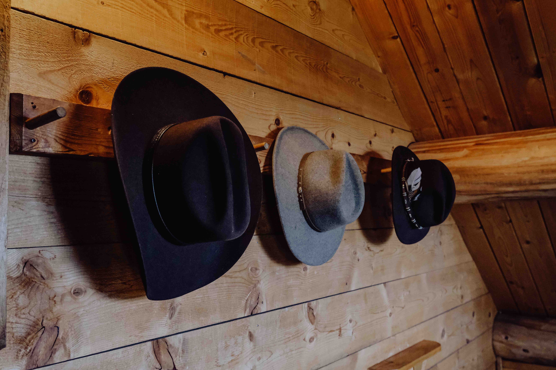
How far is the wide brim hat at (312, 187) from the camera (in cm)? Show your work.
Edge pixels: (296, 126), (319, 265)
Real size ≈ 35.3 cm
Size in the image = sqrt((319 - 296)^2 + (265 - 126)^2) = 141 px
Focal length ≈ 480 px
Depth = focal length * real size / size in the image = 480 * 35.3 / 141 = 120.2 cm
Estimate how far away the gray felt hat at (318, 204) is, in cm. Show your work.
Edge pixels: (291, 125), (317, 265)
Real size ≈ 35.5 cm
Size in the image = sqrt((317 - 291)^2 + (265 - 125)^2) = 142 px
Depth = focal length * real size / size in the image = 480 * 35.5 / 142 = 120.0 cm
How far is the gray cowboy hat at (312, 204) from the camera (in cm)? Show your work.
Edge pixels: (298, 126), (321, 264)
Real size ≈ 35.0 cm
Size in the image = sqrt((321 - 298)^2 + (264 - 126)^2) = 140 px
Depth = focal length * real size / size in the image = 480 * 35.0 / 140 = 120.0 cm
